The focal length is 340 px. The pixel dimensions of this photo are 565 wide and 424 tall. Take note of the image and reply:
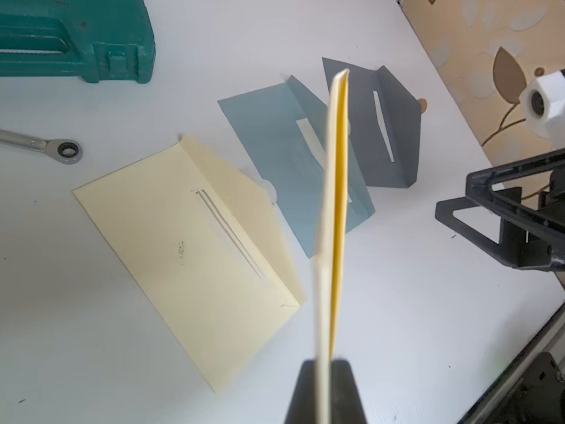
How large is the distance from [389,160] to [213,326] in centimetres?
32.9

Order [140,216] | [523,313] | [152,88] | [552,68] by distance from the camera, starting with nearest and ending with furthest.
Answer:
[140,216], [152,88], [523,313], [552,68]

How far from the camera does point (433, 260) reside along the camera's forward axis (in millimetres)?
458

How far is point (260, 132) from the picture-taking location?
43.5cm

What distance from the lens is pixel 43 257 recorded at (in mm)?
315

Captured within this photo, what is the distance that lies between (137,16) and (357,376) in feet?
1.41

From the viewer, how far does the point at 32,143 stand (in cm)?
33.8

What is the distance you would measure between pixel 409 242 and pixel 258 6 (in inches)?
16.26

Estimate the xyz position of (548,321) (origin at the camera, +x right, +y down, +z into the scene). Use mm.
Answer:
(430, 166, 501)

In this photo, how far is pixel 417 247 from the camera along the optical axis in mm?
456

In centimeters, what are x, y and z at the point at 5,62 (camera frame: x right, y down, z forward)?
(-24.9, -12.9, 33.6)

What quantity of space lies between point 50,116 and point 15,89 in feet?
0.13

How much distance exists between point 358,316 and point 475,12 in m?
0.63

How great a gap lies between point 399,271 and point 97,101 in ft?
1.30

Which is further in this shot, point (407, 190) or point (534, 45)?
point (534, 45)

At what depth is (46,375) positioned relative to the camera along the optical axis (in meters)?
0.29

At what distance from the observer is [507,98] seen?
1.989 ft

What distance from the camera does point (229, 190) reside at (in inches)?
15.42

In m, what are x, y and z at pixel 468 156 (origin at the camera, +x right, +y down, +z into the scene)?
(0.345, -0.095, 0.575)

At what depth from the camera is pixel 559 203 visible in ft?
0.64

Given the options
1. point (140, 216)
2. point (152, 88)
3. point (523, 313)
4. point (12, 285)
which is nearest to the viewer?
point (12, 285)

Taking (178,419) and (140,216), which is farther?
(140,216)

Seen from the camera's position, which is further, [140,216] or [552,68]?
[552,68]
